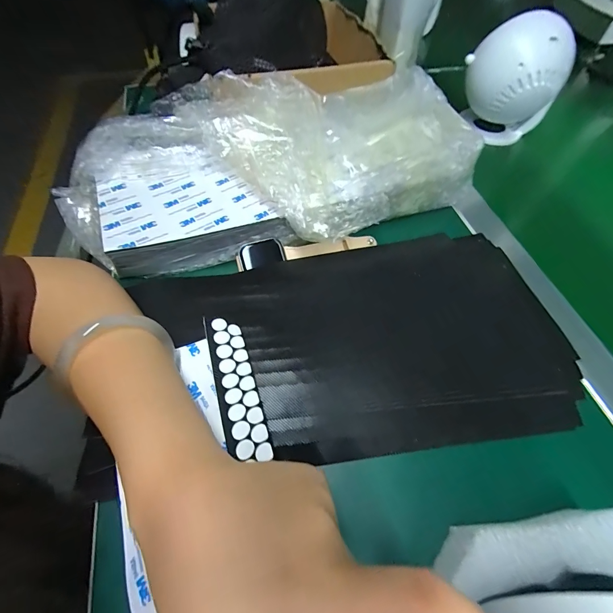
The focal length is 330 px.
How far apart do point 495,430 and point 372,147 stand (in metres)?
0.26

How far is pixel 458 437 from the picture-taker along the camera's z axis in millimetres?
219

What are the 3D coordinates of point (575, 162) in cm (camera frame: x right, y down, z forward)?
(57.2, -30.5, 69.1)

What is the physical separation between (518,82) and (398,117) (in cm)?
17.0

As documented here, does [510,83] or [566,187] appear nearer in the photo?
[510,83]

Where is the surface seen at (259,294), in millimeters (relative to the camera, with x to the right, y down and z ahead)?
(-41, -11, 282)

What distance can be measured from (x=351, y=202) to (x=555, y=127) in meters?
0.70

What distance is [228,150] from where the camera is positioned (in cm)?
29.5

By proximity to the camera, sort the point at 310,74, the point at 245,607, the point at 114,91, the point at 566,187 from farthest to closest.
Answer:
the point at 566,187 > the point at 114,91 > the point at 310,74 > the point at 245,607

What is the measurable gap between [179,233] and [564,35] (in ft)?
1.50

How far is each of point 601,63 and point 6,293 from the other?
36.59 inches

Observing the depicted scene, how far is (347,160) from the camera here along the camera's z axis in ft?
1.03

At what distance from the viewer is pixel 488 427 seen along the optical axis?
22.3 cm

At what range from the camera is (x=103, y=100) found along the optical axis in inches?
15.21

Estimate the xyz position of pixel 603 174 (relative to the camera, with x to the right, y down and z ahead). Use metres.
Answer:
(0.614, -0.272, 0.674)

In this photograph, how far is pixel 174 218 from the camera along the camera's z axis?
274 mm

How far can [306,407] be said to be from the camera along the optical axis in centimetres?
22.2

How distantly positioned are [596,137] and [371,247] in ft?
2.22

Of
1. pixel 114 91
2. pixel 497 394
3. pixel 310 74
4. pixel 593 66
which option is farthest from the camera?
pixel 593 66

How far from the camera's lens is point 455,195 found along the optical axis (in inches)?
13.19

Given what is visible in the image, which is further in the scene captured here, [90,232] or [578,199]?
[578,199]

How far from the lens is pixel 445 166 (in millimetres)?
298

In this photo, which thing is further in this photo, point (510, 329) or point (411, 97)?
point (411, 97)
